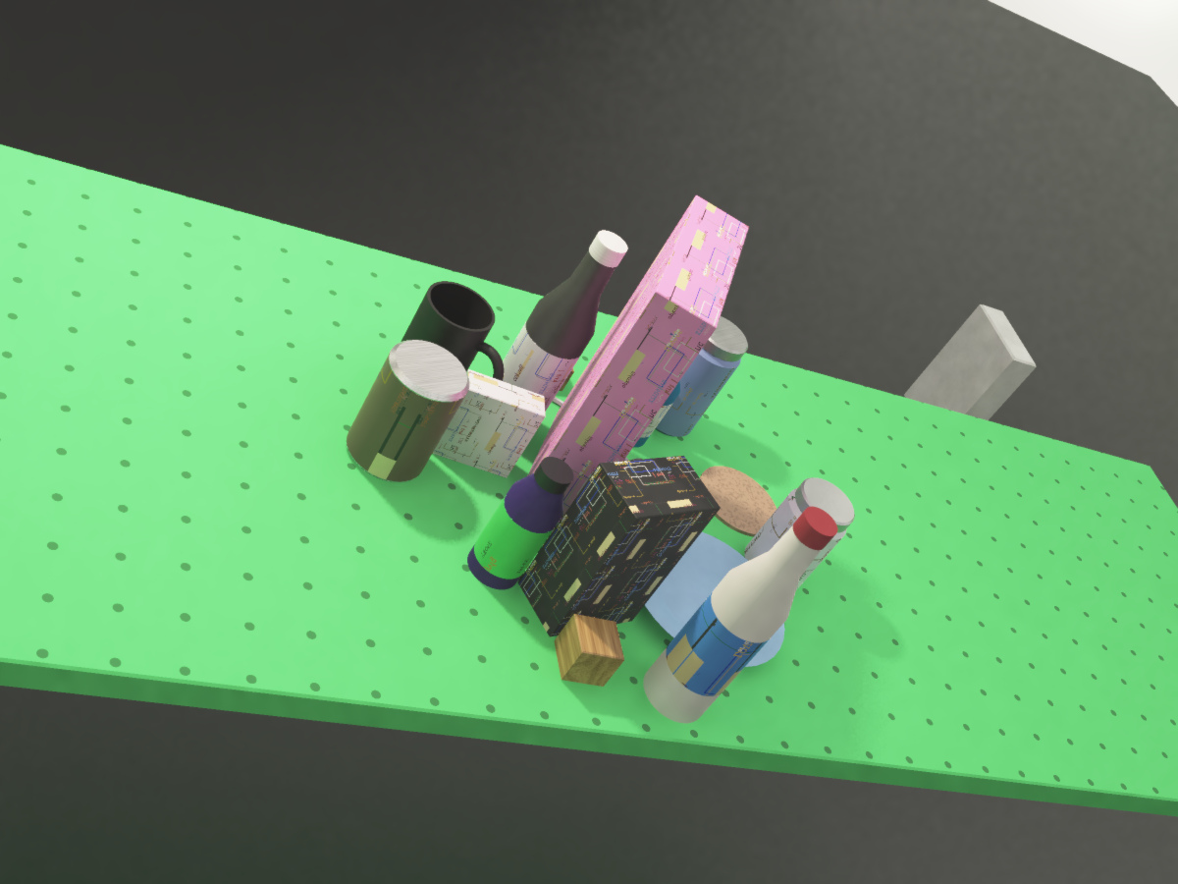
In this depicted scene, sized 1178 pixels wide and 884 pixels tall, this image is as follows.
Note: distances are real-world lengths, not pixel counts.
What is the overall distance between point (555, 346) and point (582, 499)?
7.34 inches

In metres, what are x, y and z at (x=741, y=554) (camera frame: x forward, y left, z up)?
(1.378, -0.153, -0.113)

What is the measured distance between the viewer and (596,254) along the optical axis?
47.63 inches

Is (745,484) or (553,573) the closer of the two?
(553,573)

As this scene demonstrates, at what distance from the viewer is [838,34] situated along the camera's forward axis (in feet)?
15.864

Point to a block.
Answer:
[588, 650]

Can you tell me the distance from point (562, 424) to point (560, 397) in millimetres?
190

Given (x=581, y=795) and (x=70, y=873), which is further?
(x=581, y=795)

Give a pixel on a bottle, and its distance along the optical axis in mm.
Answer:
(562, 322), 1240 mm

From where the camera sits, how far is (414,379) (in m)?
1.145

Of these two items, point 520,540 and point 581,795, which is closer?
point 520,540

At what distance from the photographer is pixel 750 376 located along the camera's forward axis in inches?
64.37

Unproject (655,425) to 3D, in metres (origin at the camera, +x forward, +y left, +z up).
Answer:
(1.409, -0.068, 0.017)

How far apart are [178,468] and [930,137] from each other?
12.633 ft

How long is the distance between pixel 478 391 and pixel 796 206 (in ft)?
8.318

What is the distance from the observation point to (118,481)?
3.491ft

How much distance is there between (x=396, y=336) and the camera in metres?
1.362

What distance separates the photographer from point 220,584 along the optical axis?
3.413 ft

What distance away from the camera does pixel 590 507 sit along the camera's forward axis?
1.117 meters
